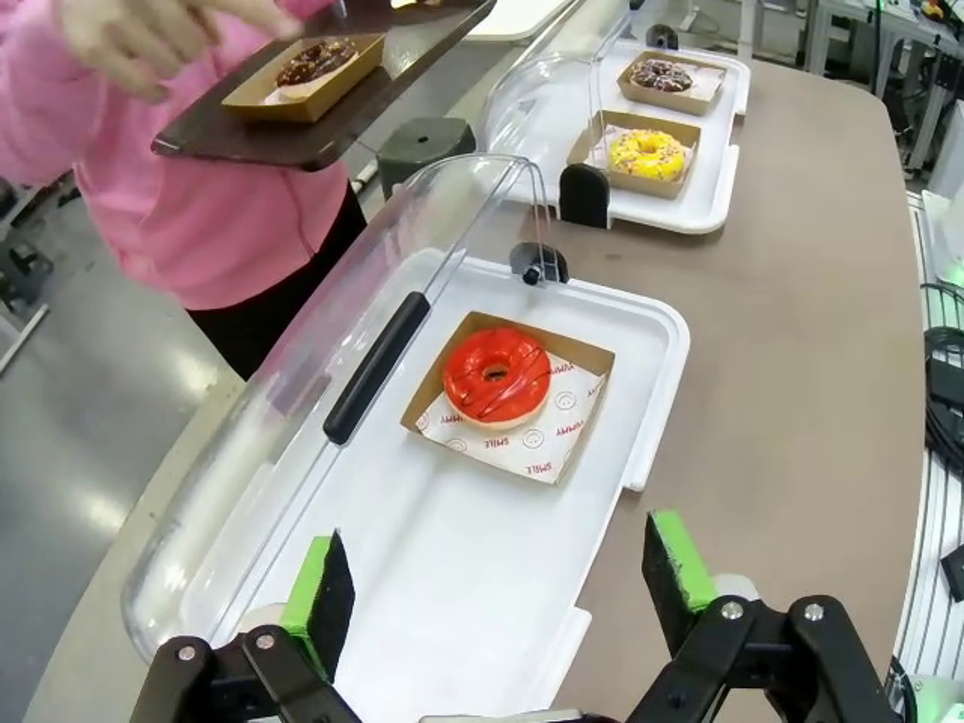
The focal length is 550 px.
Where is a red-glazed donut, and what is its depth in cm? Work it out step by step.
Location: (497, 372)
Endpoints: (462, 414), (535, 340)
Size in pixels = √((535 - 462)² + (414 - 340)²) = 104 px
Actual size ≈ 9.0 cm
Depth = focal length × actual size / size in pixels = 550 × 9.0 / 104 = 47.6 cm
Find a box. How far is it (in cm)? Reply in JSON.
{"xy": [687, 134], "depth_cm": 62.3}
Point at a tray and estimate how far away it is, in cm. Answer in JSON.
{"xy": [470, 558], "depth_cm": 40.3}
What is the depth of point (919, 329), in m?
0.443
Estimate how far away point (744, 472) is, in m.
0.407
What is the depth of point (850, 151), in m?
0.605
